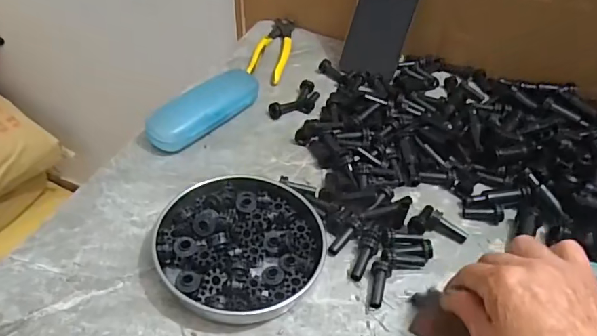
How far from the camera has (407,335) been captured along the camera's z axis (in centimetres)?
37.1

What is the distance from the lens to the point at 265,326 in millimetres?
366

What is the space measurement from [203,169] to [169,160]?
36mm

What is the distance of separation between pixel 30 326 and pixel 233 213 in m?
0.174

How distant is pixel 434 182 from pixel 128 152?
320 mm

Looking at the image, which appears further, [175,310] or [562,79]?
[562,79]

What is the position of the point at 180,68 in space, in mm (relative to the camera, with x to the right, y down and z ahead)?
(-252, -213, 1003)

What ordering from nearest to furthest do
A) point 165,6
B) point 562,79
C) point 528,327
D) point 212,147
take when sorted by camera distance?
point 528,327 → point 212,147 → point 562,79 → point 165,6

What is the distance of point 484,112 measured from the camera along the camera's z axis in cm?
59.7

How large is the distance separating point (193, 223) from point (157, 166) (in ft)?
0.373

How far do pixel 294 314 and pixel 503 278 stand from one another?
16.2cm

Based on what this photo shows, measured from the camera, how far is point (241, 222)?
40.7cm

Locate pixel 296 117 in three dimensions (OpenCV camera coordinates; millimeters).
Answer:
(-2, -61, 567)

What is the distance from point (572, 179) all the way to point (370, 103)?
0.233 m

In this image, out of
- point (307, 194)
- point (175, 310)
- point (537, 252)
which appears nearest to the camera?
point (537, 252)

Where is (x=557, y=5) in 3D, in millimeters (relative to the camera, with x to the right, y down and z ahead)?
(335, -211, 609)

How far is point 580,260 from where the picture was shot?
0.319 meters

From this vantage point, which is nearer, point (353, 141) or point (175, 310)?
point (175, 310)

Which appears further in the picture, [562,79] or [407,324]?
[562,79]

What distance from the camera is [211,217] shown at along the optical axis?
405 millimetres

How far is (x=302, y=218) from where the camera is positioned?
43.3 cm

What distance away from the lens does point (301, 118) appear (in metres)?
0.568

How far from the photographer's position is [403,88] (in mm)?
605
